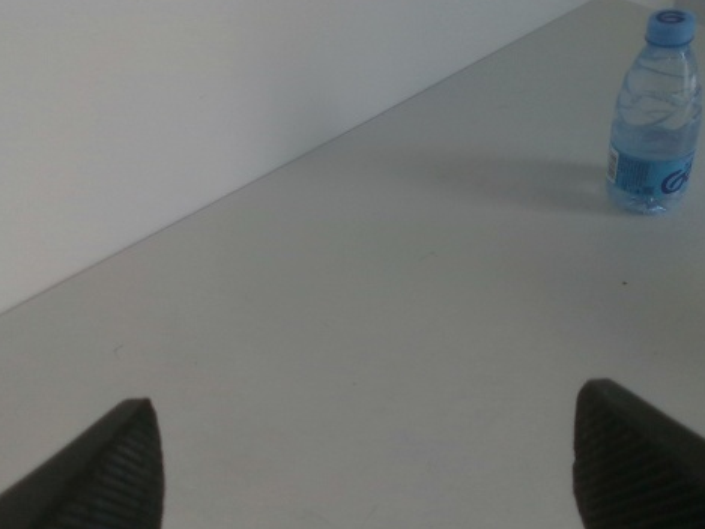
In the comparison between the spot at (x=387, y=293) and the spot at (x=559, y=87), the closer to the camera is the spot at (x=387, y=293).
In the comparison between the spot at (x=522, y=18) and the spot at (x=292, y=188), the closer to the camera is the spot at (x=292, y=188).
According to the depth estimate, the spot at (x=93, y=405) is 21.5 inches from the camera.
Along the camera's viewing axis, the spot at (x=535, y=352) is 19.5 inches out.
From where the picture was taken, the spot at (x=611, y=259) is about 21.3 inches away.
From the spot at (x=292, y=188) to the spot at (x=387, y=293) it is 7.4 inches.
